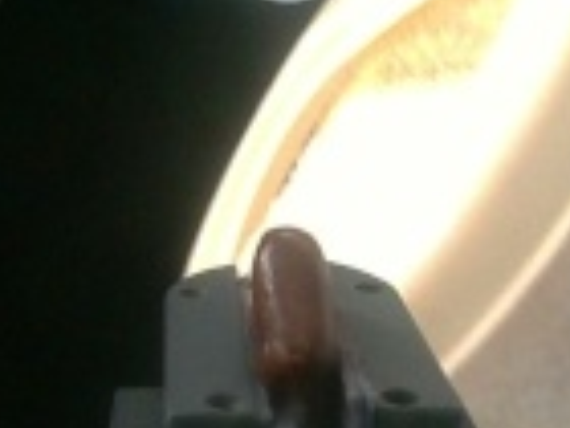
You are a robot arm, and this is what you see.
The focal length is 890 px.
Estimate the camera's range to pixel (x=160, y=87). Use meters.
1.378 meters
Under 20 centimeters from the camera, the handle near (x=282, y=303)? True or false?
True
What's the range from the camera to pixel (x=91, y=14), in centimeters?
134.6 centimeters
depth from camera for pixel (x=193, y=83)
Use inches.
55.3 inches
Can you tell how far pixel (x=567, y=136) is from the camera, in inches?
6.8 inches
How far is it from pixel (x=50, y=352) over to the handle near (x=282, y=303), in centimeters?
119.1 centimeters
